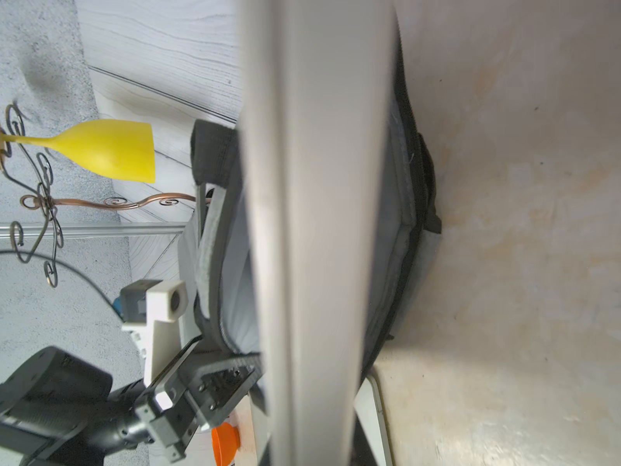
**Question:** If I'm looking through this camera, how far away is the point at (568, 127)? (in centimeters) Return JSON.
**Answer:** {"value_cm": 14.3}

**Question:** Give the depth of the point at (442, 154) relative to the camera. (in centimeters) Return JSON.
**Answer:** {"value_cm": 20.5}

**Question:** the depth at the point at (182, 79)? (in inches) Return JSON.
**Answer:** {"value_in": 15.8}

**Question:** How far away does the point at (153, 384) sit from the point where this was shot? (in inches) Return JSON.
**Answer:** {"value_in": 8.8}

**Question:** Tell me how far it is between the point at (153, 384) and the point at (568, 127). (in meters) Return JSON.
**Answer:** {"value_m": 0.339}

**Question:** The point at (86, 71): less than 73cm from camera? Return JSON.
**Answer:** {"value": true}

